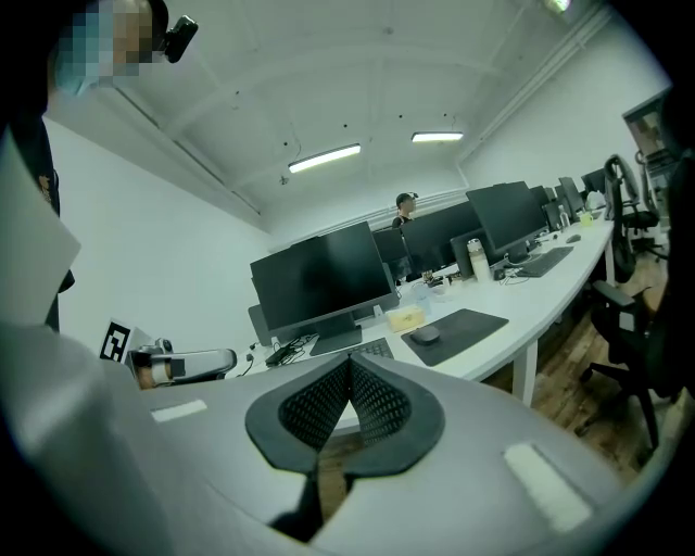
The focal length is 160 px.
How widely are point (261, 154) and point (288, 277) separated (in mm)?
3044

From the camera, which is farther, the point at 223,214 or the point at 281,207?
the point at 281,207

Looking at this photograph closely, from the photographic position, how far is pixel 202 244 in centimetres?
172.4

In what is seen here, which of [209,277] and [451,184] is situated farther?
[451,184]

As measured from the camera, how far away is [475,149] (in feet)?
8.995

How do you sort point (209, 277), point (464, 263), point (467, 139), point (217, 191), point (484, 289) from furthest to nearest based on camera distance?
point (467, 139) > point (217, 191) > point (209, 277) > point (464, 263) > point (484, 289)

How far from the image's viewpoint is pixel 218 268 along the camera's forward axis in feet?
6.311

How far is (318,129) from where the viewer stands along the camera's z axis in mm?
2245

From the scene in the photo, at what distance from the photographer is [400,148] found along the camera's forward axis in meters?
3.048

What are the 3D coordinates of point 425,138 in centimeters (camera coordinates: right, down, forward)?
(136.4, -244.8, 229.5)

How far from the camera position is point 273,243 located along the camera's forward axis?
3700mm

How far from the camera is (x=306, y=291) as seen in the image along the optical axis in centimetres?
63.1

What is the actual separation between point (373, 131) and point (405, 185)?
4.744 ft

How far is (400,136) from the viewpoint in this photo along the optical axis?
8.970ft

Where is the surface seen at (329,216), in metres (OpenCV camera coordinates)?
(-0.450, -1.313, 3.600)

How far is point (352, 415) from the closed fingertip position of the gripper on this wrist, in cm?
25.0

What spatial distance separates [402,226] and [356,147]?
6.697ft

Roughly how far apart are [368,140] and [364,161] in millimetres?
523

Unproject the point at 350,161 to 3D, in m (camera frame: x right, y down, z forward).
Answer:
(0.018, -2.437, 3.127)

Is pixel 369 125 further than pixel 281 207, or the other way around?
pixel 281 207

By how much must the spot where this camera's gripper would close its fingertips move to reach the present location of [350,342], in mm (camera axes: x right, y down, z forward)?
(10, 200, 473)

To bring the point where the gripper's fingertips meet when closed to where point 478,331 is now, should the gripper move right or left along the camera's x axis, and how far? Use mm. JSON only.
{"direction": "right", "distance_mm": 340}

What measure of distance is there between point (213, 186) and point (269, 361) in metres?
3.164

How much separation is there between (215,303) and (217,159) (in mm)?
2438

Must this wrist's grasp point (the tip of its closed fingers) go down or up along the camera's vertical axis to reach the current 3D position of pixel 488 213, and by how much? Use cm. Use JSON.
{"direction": "up", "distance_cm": 33.8}

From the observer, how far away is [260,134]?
76.62 inches

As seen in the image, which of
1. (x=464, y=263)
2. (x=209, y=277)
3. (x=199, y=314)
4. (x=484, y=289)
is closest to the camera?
(x=484, y=289)
